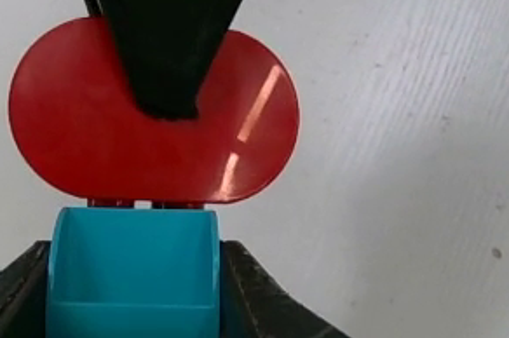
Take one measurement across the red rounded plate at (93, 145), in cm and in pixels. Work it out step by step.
Actual size ≈ 6.0 cm
Edge pixels: (9, 100), (297, 129)
Size in the image = √((297 - 9)² + (129 - 100)²) = 289 px
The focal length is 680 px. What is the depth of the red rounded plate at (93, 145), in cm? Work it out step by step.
Distance from the camera = focal length · actual size / size in the image = 680 · 6.0 / 289 = 14.1 cm
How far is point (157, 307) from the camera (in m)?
0.124
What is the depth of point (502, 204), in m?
0.358
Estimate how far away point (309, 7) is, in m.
0.431
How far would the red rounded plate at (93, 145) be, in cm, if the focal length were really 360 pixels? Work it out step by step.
Distance from the camera = focal length · actual size / size in the image = 360 · 6.0 / 289 = 7.5 cm
